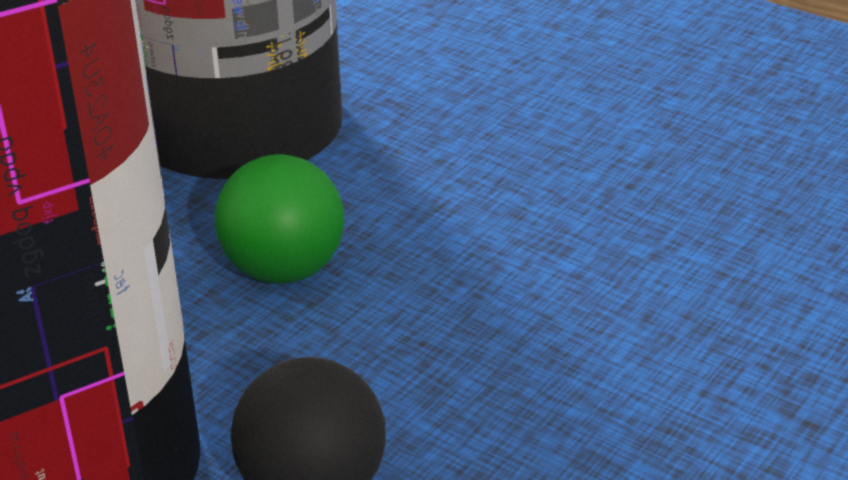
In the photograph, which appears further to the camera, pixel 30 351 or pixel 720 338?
pixel 720 338

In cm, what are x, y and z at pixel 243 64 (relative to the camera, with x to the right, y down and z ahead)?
(-5.9, -5.8, 49.6)

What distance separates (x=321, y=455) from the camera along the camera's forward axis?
14.53 inches

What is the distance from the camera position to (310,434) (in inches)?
14.51

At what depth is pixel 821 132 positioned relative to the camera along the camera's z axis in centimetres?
53.8

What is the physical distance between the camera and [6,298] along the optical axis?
234 mm

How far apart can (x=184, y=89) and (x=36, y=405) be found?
26.7 centimetres

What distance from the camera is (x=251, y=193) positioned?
449 millimetres

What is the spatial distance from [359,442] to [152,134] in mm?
91

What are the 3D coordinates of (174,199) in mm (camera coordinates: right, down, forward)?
(-84, -14, 512)

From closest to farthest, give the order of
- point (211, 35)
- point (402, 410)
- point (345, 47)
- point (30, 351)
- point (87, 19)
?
point (30, 351) < point (87, 19) < point (402, 410) < point (211, 35) < point (345, 47)

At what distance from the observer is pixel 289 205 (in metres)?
0.447

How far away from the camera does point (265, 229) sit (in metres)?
0.447

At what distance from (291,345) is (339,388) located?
75 millimetres

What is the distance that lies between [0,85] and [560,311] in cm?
26.8

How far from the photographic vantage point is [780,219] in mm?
495

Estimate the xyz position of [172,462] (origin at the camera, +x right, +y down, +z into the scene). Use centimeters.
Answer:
(-6.5, 5.7, 38.8)

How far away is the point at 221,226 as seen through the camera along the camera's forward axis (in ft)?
1.495

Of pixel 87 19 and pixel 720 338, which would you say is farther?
pixel 720 338

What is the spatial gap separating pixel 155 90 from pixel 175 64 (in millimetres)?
16

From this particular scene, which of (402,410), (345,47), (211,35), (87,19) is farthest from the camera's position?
(345,47)

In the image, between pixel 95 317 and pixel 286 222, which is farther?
pixel 286 222

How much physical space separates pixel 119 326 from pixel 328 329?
0.112 meters
